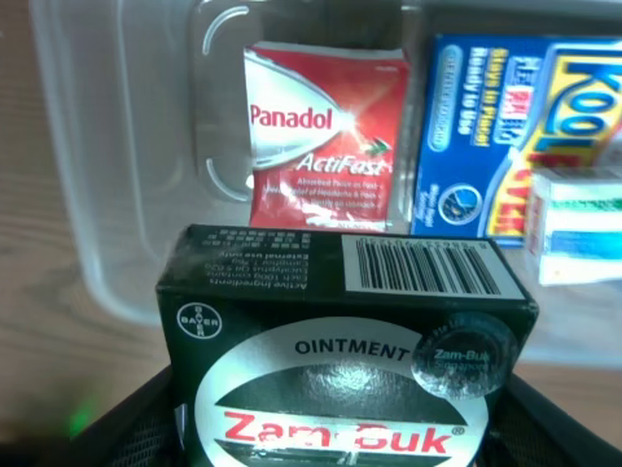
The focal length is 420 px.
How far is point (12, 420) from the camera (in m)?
0.339
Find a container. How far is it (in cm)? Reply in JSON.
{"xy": [141, 64], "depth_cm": 21.6}
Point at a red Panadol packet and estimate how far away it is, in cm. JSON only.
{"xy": [325, 92], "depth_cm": 18.1}
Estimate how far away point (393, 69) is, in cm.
17.8
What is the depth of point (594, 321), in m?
0.270
